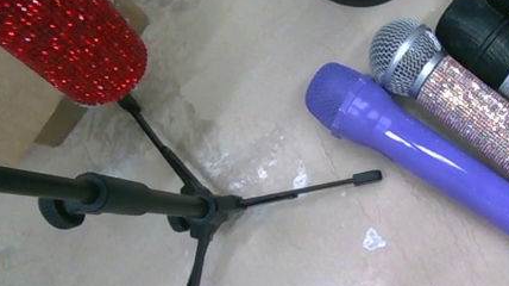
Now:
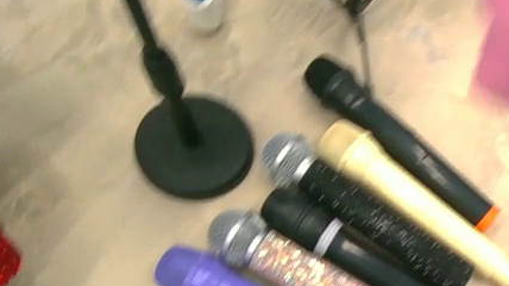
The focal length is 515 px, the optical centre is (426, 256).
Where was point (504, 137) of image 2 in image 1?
out of view
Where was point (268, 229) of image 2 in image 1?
[444, 52]
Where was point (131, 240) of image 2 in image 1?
[281, 51]
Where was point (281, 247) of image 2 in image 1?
[457, 77]
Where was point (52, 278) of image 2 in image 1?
[198, 89]
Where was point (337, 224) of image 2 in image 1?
out of view
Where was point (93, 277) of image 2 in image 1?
[239, 92]
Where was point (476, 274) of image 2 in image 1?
out of view
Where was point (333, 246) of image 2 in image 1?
out of view
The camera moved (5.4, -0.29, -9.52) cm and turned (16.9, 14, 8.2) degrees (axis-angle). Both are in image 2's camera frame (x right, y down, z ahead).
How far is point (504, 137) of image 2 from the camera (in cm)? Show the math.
Same point in image 1: out of view, so can't triangulate
Depth ≈ 57.8 cm
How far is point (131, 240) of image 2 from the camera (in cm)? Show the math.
Same point in image 1: (281, 51)
Lens distortion: small
With the camera's turn undone = (281, 51) rotated by (-16.9, -14, -8.2) degrees = (128, 233)
Parallax in y = 233 - 240 = -7 px, too small to triangulate
Depth ≈ 47.0 cm
